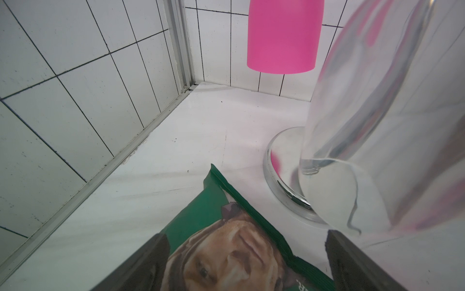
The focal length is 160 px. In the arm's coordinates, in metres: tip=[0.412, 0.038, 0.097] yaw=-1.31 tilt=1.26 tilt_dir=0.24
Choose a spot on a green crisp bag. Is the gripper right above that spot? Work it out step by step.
Green crisp bag: pixel (230, 252)
Spot straight below the gripper: (236, 254)
Offset right in the picture: about -0.005 m
Offset up in the picture: about 0.001 m
Picture right, in the arm's axes = (cos(yaw), sin(yaw)) = (cos(-1.31), sin(-1.31)) = (0.258, -0.966)
Picture up, in the arm's axes = (-sin(yaw), cos(yaw)) = (0.966, 0.258)
Move = offset right * picture right + offset up * picture up = -0.005 * (0.258, -0.966) + 0.001 * (0.966, 0.258) = (0.000, 0.005) m
New position = tip + move = (0.412, 0.038) + (0.000, 0.005) = (0.412, 0.043) m
Distance to move = sqrt(0.000^2 + 0.005^2) = 0.005 m
Lined up (within 0.02 m)? 0.005 < 0.02, so yes
